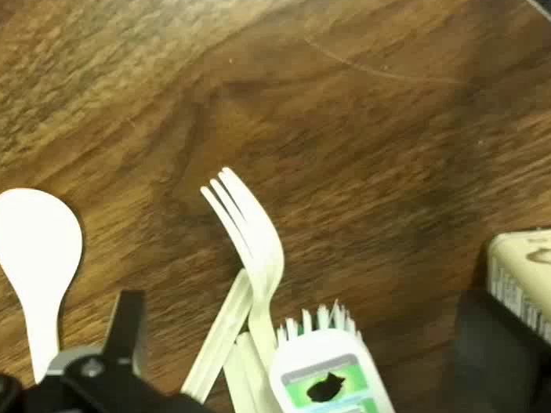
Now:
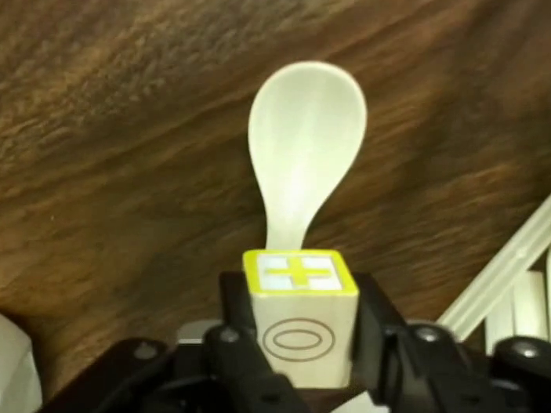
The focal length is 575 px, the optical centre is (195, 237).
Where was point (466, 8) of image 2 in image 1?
[140, 136]
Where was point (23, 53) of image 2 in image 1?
out of view
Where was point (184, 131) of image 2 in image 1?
out of view
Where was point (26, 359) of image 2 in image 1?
out of view
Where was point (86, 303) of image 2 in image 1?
out of view
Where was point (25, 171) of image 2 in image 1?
out of view
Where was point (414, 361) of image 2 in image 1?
on the gripper
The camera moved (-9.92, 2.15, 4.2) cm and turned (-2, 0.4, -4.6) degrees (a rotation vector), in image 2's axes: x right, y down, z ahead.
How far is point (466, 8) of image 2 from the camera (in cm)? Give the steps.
Match in image 1: (140, 136)
Lens distortion: small
With the camera's turn undone = (140, 136) rotated by (2, -0.4, 4.6) degrees = (145, 111)
Shift in x = 145 - 466 = -321 px
Pixels from centre = 145 - 195 = -50 px
Depth = (focal length · move right - pixels from centre · move ahead) / shift = (575 · (-9.92) - (-50) · 4.2) / (-321) = (-5704 - (-210)) / (-321) = -5494 / (-321) = 17.1 cm
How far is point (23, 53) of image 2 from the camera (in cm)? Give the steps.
Match in image 1: out of view, so can't triangulate
Depth ≈ 19.4 cm
